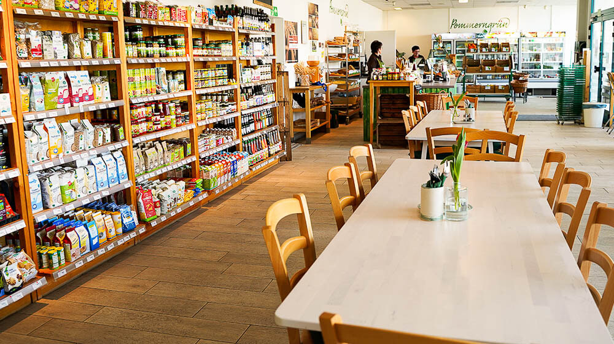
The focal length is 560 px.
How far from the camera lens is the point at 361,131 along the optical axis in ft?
37.2

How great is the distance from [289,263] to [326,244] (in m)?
0.47

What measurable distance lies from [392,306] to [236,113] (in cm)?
517

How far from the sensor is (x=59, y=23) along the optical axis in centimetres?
420

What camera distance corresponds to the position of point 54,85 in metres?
3.75

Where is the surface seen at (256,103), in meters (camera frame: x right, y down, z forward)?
(-0.65, -0.88, 7.18)

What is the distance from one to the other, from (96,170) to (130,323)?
1.40 meters

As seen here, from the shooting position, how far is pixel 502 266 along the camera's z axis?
1913 mm

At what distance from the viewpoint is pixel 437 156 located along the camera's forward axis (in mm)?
5508

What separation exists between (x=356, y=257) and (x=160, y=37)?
3925mm

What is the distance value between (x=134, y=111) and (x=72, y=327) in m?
2.15

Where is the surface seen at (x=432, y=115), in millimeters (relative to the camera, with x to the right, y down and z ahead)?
(1480, -662, 6613)

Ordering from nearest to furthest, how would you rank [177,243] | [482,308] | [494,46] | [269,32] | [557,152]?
1. [482,308]
2. [557,152]
3. [177,243]
4. [269,32]
5. [494,46]

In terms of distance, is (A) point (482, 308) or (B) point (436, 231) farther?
(B) point (436, 231)

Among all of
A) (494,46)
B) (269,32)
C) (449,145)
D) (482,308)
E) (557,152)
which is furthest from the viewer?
(494,46)

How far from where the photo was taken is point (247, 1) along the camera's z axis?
8.05m

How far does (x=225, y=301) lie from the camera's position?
351 cm

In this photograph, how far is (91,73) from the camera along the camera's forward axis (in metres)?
4.56

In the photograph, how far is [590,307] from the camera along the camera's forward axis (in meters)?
1.58

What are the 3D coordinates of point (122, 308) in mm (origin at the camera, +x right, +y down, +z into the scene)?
(-1136, 837, 3455)

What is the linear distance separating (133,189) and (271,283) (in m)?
1.57

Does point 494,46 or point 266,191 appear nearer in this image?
point 266,191

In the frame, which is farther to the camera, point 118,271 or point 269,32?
point 269,32
